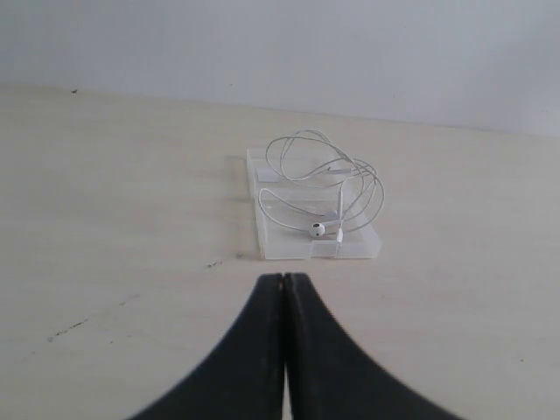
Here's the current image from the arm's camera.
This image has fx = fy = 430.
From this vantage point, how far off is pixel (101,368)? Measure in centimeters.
29.1 centimetres
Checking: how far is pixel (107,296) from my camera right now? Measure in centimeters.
34.2 centimetres
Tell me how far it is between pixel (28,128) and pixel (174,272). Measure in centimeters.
32.0 centimetres
